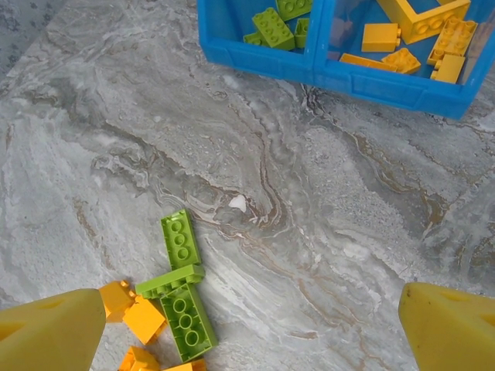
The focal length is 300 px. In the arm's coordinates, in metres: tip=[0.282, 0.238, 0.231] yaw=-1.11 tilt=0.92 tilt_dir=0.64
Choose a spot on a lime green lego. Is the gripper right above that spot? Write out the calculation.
Lime green lego: pixel (175, 224)
Spot straight below the gripper: (306, 321)
Error right in the image: about -0.135 m
Error up in the image: about 0.104 m
Image right, in the arm's axes = (cos(yaw), sin(yaw)) = (cos(-1.11), sin(-1.11)) = (0.445, -0.896)
Image up, in the arm's axes = (-sin(yaw), cos(yaw)) = (0.896, 0.445)
Move = error right * image right + error up * image up = -0.135 * (0.445, -0.896) + 0.104 * (0.896, 0.445) = (0.033, 0.167) m
New position = tip + move = (0.282, 0.238) + (0.033, 0.167) = (0.315, 0.405) m
Distance to move = sqrt(0.033^2 + 0.167^2) = 0.170 m
Lined up (within 0.02 m)? 0.170 >= 0.02, so no
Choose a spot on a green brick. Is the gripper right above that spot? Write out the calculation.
Green brick: pixel (153, 289)
Spot straight below the gripper: (306, 321)
Error right in the image: about -0.144 m
Error up in the image: about 0.031 m
Image right, in the arm's axes = (cos(yaw), sin(yaw)) = (cos(-1.11), sin(-1.11)) = (0.445, -0.896)
Image up, in the arm's axes = (-sin(yaw), cos(yaw)) = (0.896, 0.445)
Move = error right * image right + error up * image up = -0.144 * (0.445, -0.896) + 0.031 * (0.896, 0.445) = (-0.036, 0.143) m
New position = tip + move = (0.282, 0.238) + (-0.036, 0.143) = (0.246, 0.381) m
Distance to move = sqrt((-0.036)^2 + 0.143^2) = 0.147 m
Lined up (within 0.02 m)? 0.147 >= 0.02, so no
